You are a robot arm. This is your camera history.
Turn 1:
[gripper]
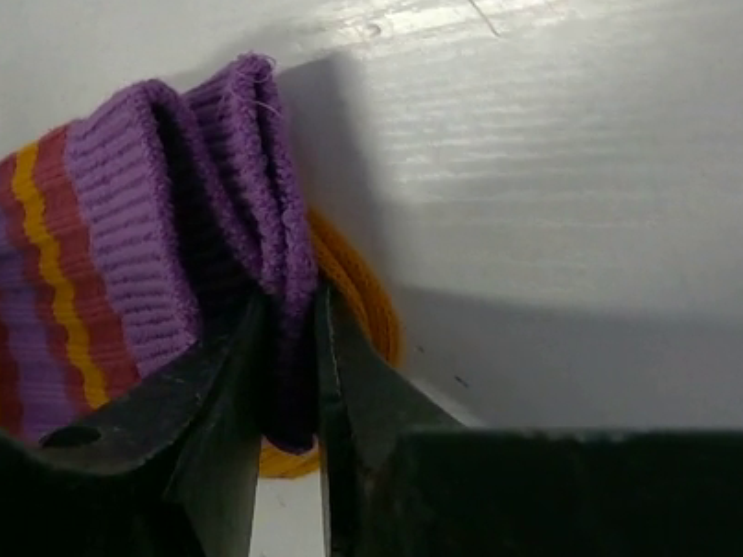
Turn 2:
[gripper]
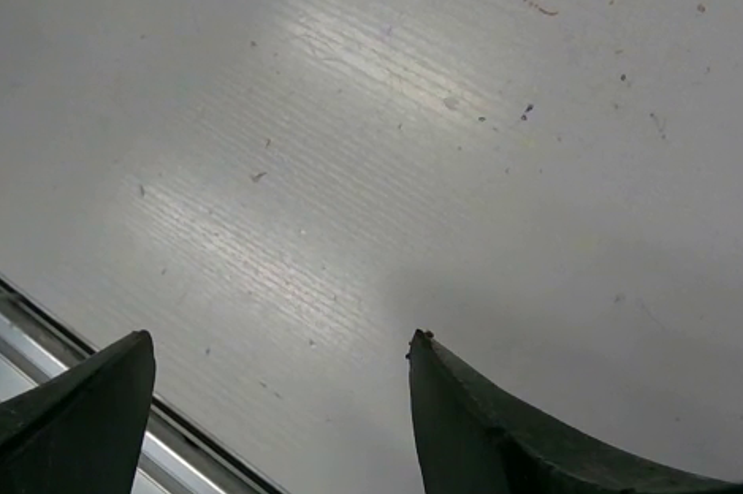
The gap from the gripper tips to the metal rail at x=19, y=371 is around 21.1 cm.
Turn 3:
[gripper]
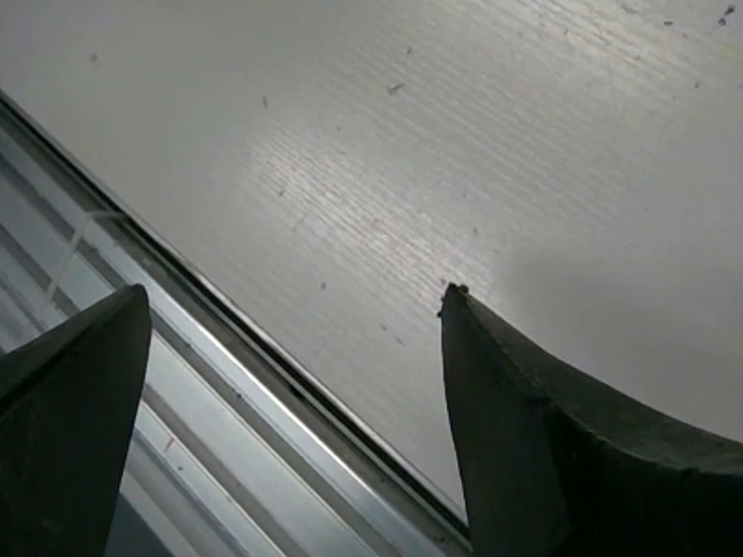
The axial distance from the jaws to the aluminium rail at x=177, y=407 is 5.5 cm.
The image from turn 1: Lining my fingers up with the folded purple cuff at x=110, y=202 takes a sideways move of 3.8 cm left.
